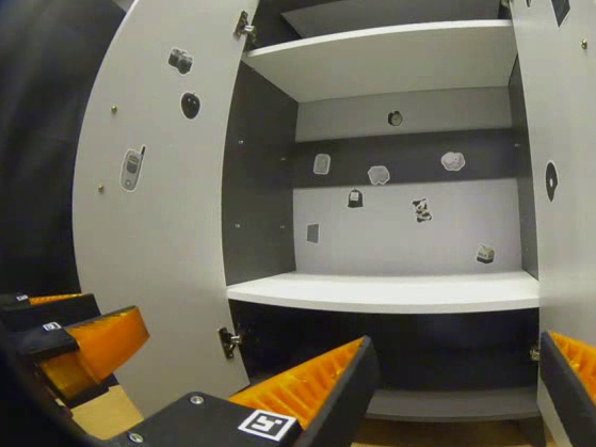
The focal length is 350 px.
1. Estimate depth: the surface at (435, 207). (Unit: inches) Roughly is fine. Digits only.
26
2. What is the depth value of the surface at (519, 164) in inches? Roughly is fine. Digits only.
21
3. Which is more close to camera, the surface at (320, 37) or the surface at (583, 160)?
surface at (583, 160)
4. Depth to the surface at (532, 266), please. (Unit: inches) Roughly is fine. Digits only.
19
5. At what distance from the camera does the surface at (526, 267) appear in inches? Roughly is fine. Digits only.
21
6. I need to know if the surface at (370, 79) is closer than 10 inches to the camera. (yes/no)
No.
